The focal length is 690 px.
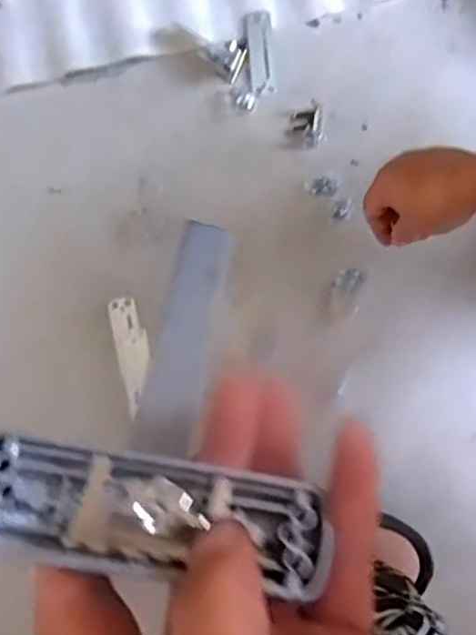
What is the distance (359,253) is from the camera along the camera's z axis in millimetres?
722

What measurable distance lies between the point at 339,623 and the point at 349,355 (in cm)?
52.6

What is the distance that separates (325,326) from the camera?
28.56 inches

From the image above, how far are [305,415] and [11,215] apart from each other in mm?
383

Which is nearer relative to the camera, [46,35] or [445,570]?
[445,570]

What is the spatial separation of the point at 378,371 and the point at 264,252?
173 millimetres

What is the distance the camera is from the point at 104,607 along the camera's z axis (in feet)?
0.66

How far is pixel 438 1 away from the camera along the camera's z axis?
28.86 inches

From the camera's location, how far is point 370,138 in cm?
73.9

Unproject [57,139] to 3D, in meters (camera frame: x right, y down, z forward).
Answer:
(-0.193, -0.196, 0.765)

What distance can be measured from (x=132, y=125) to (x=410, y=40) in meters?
0.33

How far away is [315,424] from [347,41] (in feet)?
1.40

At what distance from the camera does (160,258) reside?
0.75 m

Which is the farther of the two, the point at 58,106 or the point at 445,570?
the point at 58,106

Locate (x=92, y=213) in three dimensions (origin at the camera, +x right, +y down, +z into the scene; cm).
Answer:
(-15.4, -11.6, 76.3)

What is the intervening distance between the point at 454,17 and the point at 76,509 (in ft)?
2.37

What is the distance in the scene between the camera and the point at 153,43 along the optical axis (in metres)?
0.75

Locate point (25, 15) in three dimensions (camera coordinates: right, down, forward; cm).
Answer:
(-23.7, -34.3, 78.4)

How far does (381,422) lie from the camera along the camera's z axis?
2.359ft

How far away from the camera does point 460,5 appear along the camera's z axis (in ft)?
2.41
